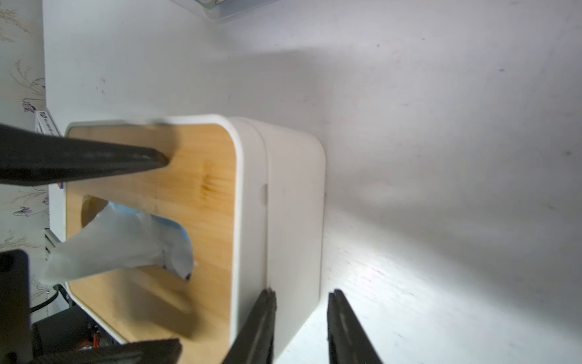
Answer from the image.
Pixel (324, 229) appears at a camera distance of 0.150 metres.
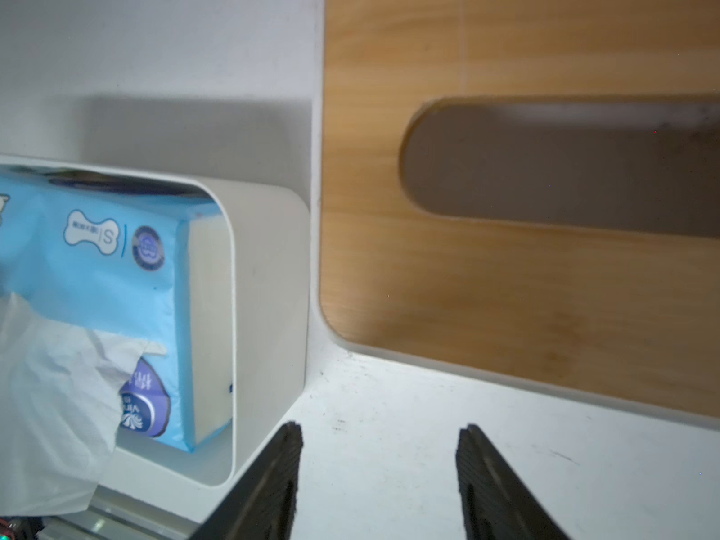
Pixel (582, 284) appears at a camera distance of 0.078 metres.
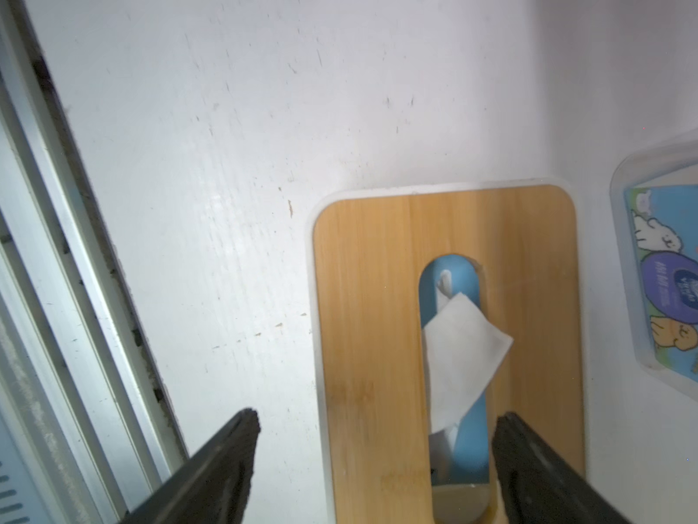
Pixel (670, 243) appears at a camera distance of 0.180 metres.
